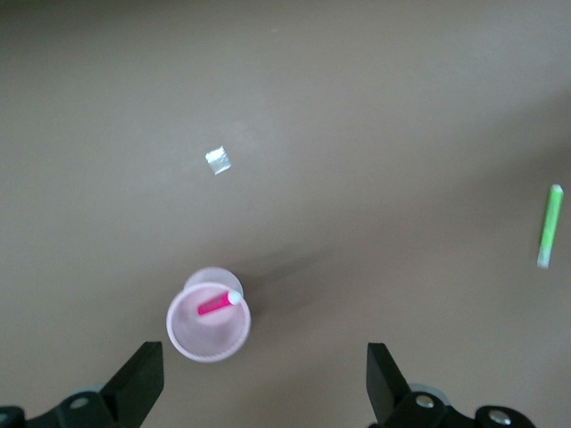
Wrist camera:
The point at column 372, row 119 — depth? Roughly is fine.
It's about 49 centimetres away.
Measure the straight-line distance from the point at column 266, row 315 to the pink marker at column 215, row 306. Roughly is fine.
Looks like 9 centimetres.
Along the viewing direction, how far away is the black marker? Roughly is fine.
This image doesn't seem to have a black marker in it.
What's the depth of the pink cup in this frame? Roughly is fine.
I'd estimate 40 centimetres.
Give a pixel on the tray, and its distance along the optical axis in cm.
I don't see the tray anywhere in the frame.
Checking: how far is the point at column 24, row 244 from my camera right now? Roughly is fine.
The camera is 43 centimetres from the point at column 24, row 244.
